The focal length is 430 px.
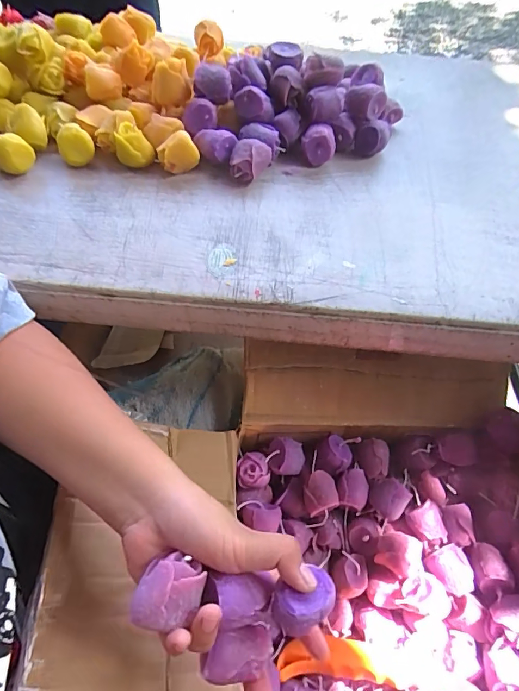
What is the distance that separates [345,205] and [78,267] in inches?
10.49

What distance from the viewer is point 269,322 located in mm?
366

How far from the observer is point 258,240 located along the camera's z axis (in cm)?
39.5

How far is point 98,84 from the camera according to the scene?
467 millimetres

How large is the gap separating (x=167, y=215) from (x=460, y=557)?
0.444m

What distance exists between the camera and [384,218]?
0.426 meters

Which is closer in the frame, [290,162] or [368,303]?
[368,303]

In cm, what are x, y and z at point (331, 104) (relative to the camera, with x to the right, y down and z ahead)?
(7.9, -26.4, 46.5)

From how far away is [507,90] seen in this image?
643 mm

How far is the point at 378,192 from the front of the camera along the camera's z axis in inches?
17.99

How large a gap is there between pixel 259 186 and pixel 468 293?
0.230 m

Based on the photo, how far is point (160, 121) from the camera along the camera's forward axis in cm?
44.7

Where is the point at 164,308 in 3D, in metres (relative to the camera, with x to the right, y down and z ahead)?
(-0.081, -0.032, 0.365)

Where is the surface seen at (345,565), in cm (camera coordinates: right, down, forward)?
(8.8, 22.4, 43.4)

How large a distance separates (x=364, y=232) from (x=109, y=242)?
0.238m

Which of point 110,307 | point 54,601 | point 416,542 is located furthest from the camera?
point 416,542

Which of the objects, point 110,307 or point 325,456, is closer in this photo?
point 110,307

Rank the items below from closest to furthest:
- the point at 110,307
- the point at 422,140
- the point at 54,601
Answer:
the point at 54,601 < the point at 110,307 < the point at 422,140

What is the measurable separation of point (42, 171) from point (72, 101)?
97 millimetres

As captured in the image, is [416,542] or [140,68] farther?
[140,68]

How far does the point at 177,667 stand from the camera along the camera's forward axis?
0.321m

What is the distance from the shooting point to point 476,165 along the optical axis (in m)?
0.506

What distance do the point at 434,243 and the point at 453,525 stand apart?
0.953 ft
